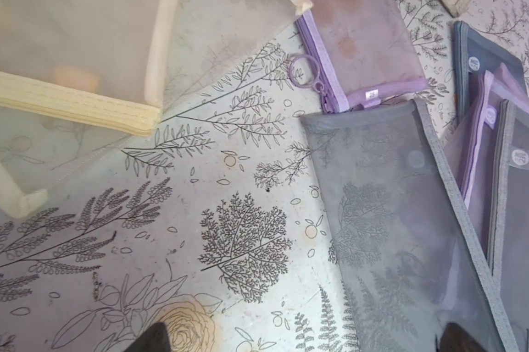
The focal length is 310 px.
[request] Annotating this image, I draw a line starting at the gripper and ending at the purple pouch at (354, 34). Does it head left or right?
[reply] right
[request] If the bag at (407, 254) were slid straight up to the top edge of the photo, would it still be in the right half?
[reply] yes
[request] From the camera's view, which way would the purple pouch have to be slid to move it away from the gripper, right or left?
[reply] right
